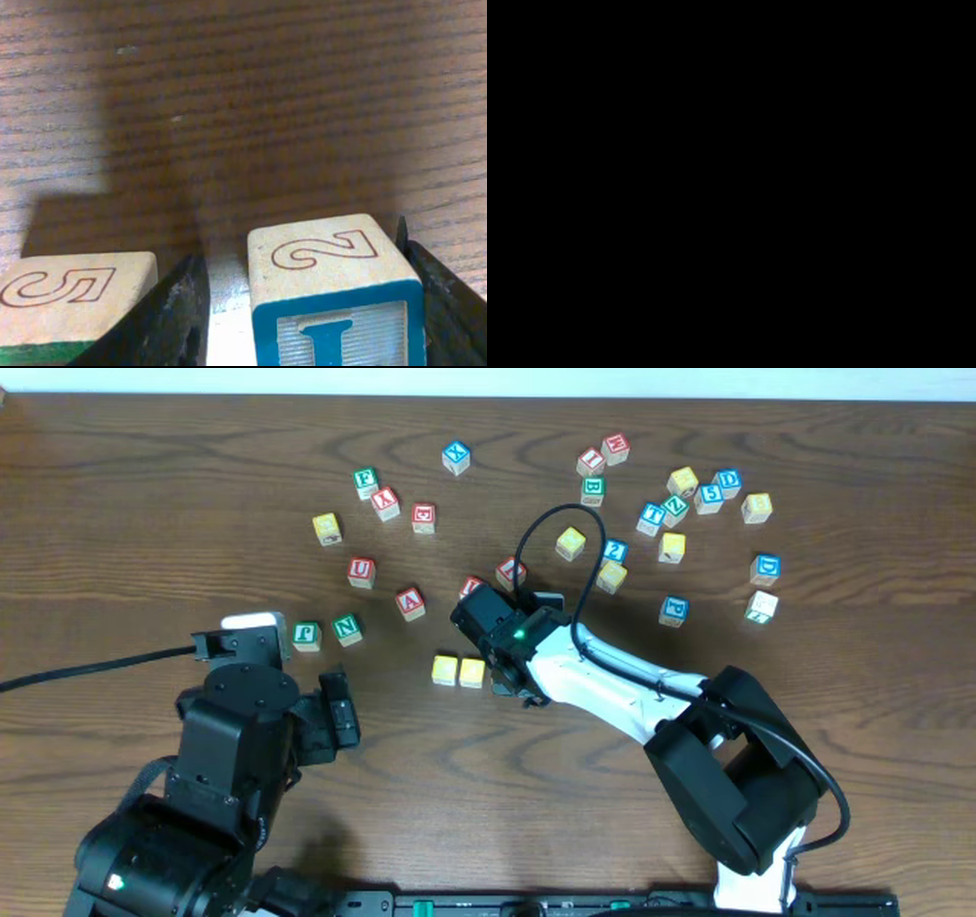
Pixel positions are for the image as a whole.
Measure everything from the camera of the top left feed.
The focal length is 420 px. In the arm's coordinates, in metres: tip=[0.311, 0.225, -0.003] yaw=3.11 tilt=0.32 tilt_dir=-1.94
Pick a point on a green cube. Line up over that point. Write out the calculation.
Green cube: pixel (57, 294)
Where the gripper would land: (293, 285)
Error right in the image: about -0.046 m
Error up in the image: about 0.007 m (as if seen from straight overhead; perspective puts the point's pixel below the landing spot)
Image right, in the arm's axes = (cos(yaw), sin(yaw)) = (cos(3.11), sin(3.11)) = (-1.000, 0.032)
Image up, in the arm's axes = (-sin(yaw), cos(yaw)) = (-0.032, -1.000)
Move = error right * image right + error up * image up = -0.046 * (-1.000, 0.032) + 0.007 * (-0.032, -1.000) = (0.046, -0.008) m
New position = tip + move = (0.311, 0.225) + (0.046, -0.008) = (0.357, 0.217) m
Length of the move = sqrt(0.046^2 + (-0.008)^2) = 0.047 m
Lined up to begin with (within 0.02 m)? 0.047 >= 0.02, so no
